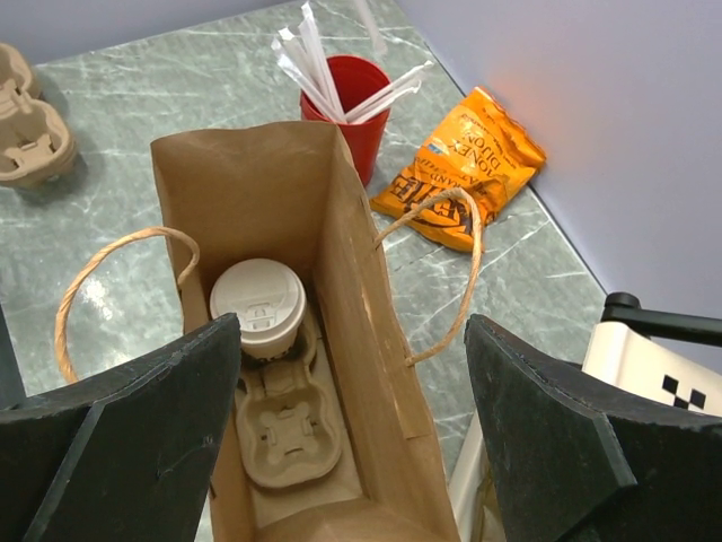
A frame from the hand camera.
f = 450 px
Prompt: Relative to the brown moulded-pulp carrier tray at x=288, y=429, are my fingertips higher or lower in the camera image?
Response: higher

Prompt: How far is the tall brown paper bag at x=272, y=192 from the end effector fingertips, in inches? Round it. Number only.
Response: 9

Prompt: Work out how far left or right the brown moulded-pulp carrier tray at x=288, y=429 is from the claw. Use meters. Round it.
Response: left: 0.09

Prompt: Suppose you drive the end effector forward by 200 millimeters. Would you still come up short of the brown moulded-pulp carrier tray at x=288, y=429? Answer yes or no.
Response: no

